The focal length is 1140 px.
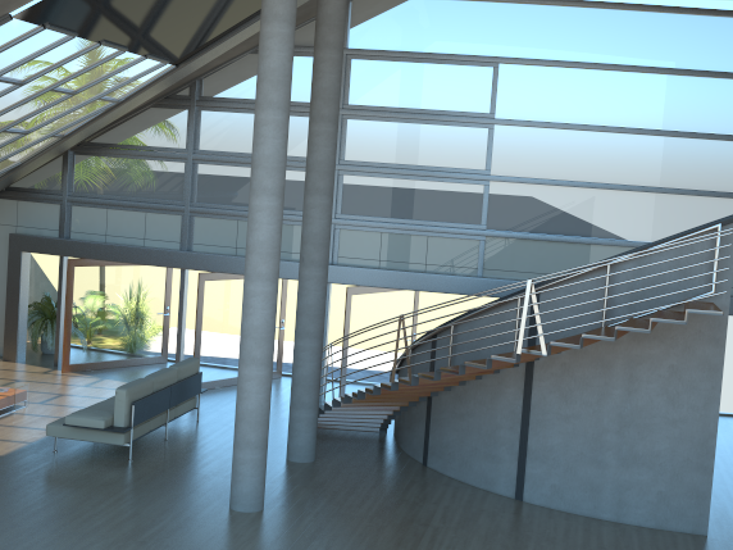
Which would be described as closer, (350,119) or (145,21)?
(145,21)

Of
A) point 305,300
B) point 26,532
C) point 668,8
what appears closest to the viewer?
point 26,532

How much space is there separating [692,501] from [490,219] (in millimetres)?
6566

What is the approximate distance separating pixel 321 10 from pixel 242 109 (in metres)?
4.76

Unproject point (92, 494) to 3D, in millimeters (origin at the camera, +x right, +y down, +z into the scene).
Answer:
(-3053, 2445, 12741)

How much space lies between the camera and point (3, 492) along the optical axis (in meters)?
12.6

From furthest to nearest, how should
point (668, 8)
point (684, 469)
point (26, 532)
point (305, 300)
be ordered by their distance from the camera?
point (668, 8) → point (305, 300) → point (684, 469) → point (26, 532)

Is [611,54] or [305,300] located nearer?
[305,300]

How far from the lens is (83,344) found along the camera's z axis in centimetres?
1985

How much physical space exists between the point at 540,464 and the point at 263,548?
149 inches

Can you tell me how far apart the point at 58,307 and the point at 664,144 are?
1069cm

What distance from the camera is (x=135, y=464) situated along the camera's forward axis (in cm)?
1409

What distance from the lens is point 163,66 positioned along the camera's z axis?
17056 millimetres

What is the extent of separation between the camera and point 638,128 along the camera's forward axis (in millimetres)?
17788

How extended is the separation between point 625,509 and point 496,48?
802 centimetres

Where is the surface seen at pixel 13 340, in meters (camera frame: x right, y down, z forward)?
(-6.26, 1.16, 20.22)

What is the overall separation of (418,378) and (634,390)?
2.47 m

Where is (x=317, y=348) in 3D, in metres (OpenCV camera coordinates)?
(-0.63, 0.94, 14.66)

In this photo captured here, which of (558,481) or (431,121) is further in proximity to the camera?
(431,121)

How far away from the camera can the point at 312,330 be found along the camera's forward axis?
14599 mm

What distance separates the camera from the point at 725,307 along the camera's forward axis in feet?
41.3

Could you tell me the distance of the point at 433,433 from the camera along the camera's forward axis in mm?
14861

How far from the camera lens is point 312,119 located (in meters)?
14.4
